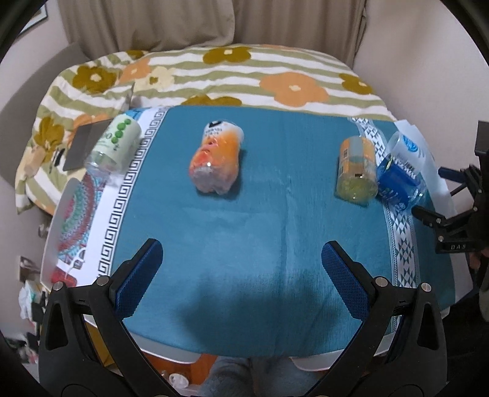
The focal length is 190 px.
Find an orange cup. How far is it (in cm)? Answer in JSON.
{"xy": [215, 161], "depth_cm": 20.6}
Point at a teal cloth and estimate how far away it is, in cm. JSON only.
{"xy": [244, 229], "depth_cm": 22.5}
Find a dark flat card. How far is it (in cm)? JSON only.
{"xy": [83, 145], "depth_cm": 54.1}
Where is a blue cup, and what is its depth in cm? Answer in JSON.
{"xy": [397, 177], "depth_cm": 19.8}
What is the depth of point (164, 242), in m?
0.216
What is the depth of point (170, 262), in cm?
20.3
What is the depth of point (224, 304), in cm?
17.9
